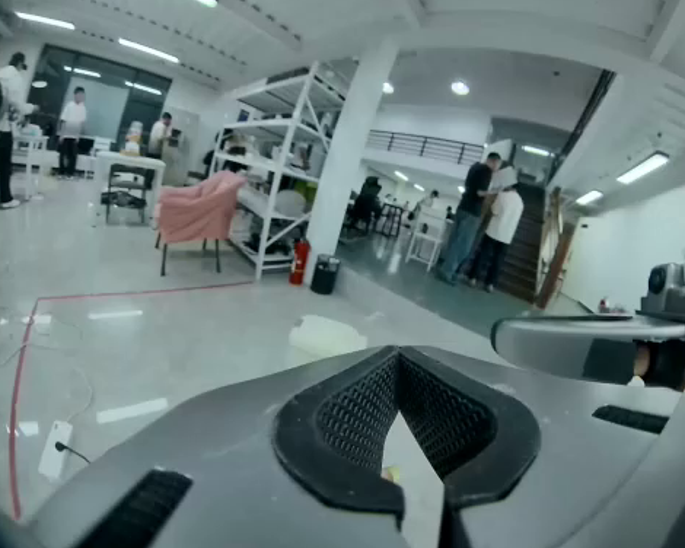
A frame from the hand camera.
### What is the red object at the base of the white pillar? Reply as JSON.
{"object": "fire extinguisher"}

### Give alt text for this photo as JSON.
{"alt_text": "Wide-angle view past a gripper's black textured jaws into a bright indoor workspace with people, shelves and a staircase."}

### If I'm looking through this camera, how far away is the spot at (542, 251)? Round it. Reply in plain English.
10ft, roughly.

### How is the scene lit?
Bright ceiling lights

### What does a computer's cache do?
Stores frequently used data for faster access

